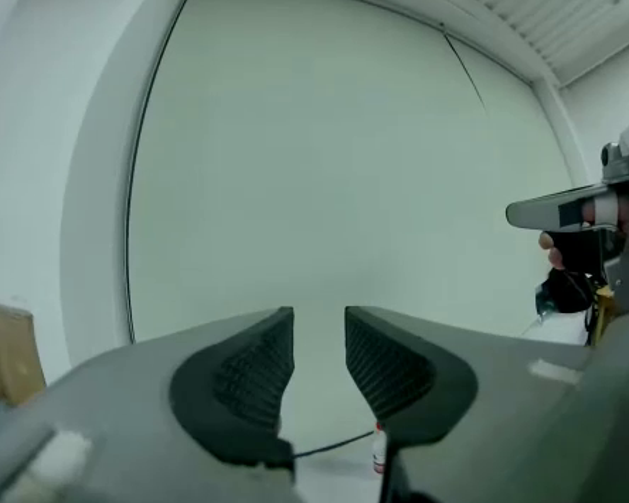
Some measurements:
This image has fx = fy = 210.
the spot at pixel <393, 211> distance from lens: 664 mm.
the spot at pixel <190, 29> distance from lens: 485 mm.
the spot at pixel <279, 70> distance from lens: 581 mm.
the spot at pixel <407, 194> distance from lens: 684 mm.
the spot at pixel <387, 92> distance from lens: 701 mm.
the spot at pixel <221, 92> distance from lens: 527 mm.
camera depth of the spot at pixel <271, 116>: 569 mm.
